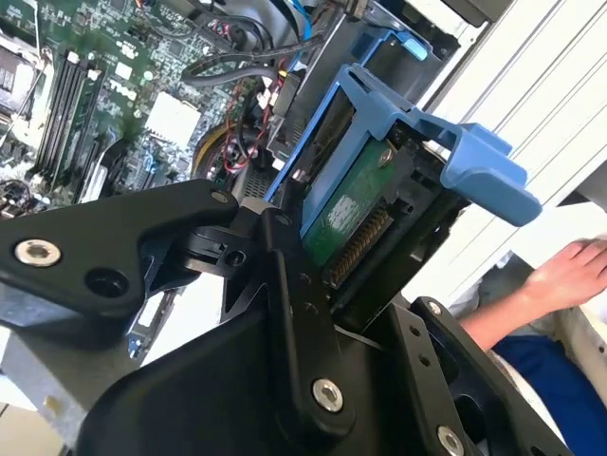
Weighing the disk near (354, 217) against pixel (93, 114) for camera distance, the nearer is the disk near (354, 217).
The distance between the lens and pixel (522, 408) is 0.091 meters.
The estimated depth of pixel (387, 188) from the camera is 0.096 meters.
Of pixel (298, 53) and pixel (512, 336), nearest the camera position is pixel (298, 53).
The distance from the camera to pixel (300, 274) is 0.093 meters.
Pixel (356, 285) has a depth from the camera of 0.102 meters.
